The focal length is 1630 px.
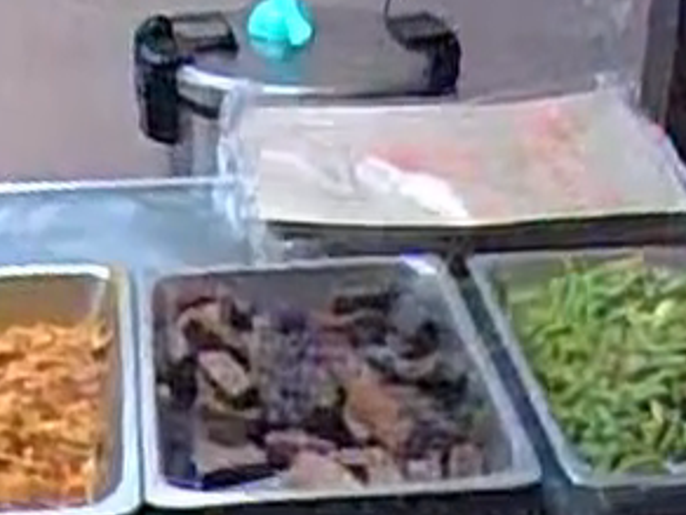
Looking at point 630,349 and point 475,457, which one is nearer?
point 475,457

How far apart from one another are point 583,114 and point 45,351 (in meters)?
0.623

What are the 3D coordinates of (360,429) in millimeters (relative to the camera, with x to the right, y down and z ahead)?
(12, 122, 1169)

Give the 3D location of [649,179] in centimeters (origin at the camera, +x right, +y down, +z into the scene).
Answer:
(29.8, -7.6, 160.7)

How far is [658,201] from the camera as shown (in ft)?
5.309

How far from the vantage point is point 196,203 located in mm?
1597

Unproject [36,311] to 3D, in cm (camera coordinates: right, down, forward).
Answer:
(-25.0, 4.4, 132.1)

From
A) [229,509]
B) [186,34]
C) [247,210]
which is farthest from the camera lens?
[186,34]

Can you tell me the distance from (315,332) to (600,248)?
252 mm

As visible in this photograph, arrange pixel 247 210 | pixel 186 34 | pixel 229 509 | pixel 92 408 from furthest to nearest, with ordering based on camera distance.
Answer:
pixel 186 34
pixel 247 210
pixel 92 408
pixel 229 509

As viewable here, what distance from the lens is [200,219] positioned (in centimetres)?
161.3

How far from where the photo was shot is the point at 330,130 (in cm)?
173.9

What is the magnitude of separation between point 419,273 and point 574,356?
0.190 m

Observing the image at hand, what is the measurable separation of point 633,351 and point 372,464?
233mm

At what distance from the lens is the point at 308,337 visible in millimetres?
1298

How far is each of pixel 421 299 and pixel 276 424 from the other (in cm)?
18.9

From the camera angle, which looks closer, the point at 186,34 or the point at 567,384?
the point at 567,384

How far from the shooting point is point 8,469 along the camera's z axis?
1.128 m

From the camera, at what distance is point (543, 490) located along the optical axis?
1.061 metres

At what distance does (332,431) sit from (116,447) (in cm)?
15.6

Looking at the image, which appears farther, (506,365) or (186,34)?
(186,34)

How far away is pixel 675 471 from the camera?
1.064 meters

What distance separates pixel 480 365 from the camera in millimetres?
1242
